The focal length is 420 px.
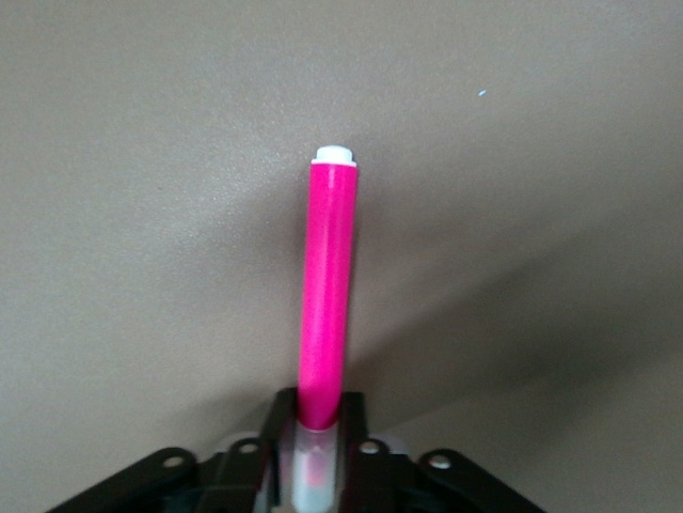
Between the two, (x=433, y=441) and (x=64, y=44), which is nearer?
(x=64, y=44)

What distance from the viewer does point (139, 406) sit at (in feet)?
0.500

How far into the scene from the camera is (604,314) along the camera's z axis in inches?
5.94

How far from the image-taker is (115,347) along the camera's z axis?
0.486 feet

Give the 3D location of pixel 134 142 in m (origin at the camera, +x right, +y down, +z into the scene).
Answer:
(-0.070, -0.039, 0.136)

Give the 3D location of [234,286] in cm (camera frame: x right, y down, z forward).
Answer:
(-3.9, 0.9, 14.6)

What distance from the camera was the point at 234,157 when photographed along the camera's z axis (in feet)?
0.452

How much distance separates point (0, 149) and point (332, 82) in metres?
0.112

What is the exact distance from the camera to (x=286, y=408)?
14.5cm

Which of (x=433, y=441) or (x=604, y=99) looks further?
(x=433, y=441)

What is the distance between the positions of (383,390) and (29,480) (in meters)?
0.139

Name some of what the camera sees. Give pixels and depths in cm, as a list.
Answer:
- pink marker (328, 289): 13.5 cm

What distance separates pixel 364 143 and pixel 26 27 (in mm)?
112

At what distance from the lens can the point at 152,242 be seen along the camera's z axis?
0.466ft

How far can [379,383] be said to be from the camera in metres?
0.153

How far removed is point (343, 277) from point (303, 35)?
0.078m

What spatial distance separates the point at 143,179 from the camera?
0.138m

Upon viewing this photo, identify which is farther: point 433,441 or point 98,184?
point 433,441
